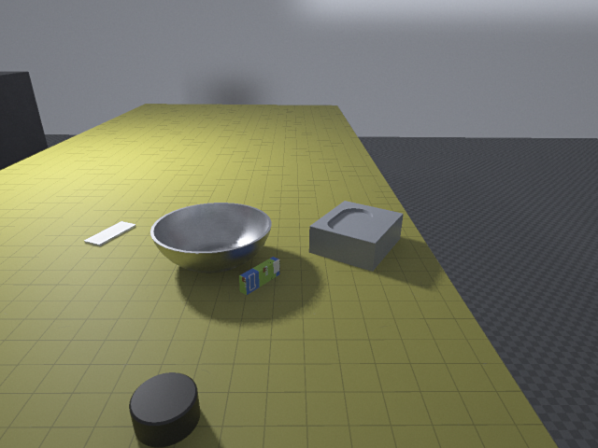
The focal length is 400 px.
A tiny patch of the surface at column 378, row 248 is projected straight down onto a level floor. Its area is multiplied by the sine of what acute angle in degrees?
0

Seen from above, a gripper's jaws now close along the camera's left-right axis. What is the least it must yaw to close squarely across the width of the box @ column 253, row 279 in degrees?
38

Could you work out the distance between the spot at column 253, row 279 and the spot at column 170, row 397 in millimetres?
163

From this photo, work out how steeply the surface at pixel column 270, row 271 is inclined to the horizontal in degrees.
89

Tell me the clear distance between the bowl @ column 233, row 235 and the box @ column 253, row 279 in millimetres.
14

